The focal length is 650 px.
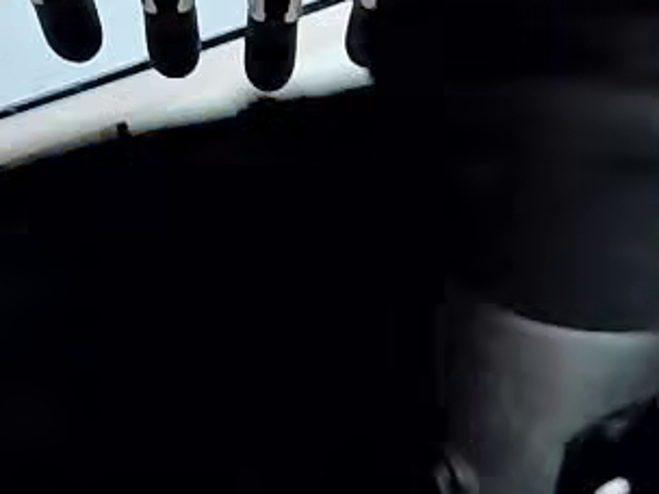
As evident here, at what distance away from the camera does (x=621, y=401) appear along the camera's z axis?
70 millimetres

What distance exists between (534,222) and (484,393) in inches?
0.93

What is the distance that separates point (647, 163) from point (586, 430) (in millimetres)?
32

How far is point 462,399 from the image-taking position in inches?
3.19

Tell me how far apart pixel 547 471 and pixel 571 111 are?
43 millimetres

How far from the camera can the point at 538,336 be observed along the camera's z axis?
0.070m

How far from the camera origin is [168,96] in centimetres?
42.1

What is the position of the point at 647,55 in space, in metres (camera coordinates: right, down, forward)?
(0.025, -0.015, 0.054)

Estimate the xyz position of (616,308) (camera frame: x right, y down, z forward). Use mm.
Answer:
(26, 6, 64)

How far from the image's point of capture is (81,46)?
167mm

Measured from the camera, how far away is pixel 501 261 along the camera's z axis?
0.225ft

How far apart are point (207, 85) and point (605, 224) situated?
1.246ft

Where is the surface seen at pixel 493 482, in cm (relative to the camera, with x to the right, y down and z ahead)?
(2.0, 2.9, 8.5)

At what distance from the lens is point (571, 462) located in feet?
0.251

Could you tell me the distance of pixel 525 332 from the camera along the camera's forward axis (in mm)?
70

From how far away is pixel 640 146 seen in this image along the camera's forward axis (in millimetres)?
55
